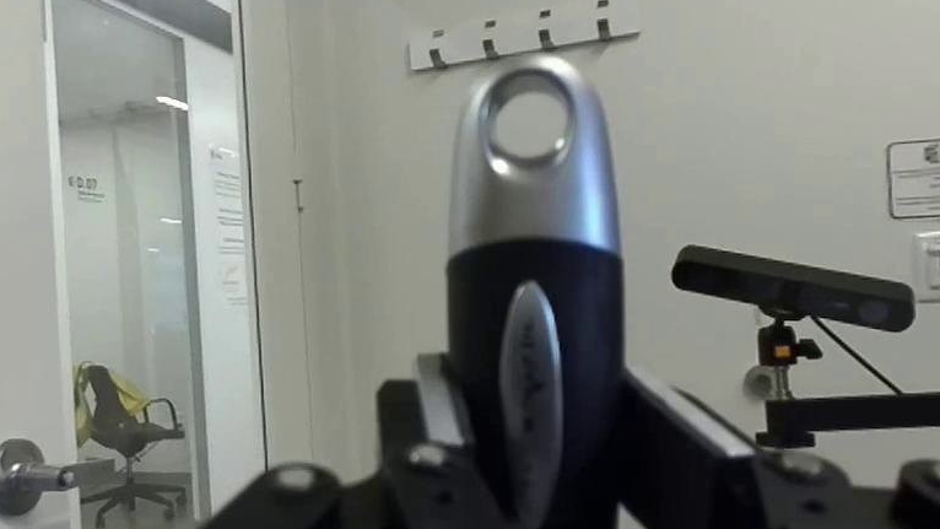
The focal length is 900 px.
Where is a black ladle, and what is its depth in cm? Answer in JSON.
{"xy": [534, 349], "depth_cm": 14.7}
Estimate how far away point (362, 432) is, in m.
2.056
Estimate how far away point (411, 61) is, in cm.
198.6
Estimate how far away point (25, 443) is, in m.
1.022
